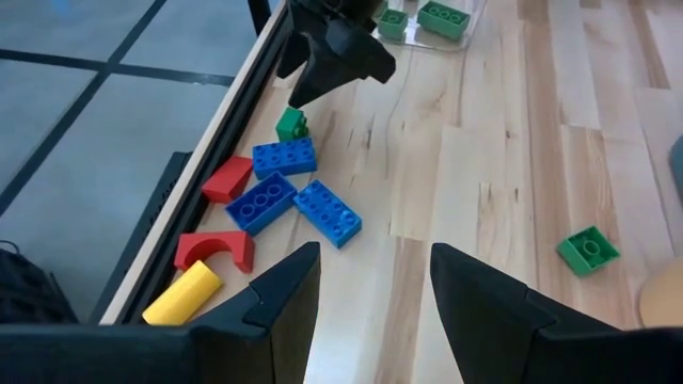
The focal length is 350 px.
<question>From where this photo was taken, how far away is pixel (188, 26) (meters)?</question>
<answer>1.899 meters.</answer>
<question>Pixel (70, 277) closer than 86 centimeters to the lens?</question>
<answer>No.</answer>
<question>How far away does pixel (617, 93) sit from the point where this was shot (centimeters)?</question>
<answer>41.1 centimeters.</answer>
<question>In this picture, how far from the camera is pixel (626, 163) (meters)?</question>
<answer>0.360 meters.</answer>
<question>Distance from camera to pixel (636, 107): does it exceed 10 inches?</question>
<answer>Yes.</answer>
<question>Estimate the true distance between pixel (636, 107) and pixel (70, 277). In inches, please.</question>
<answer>62.8 inches.</answer>
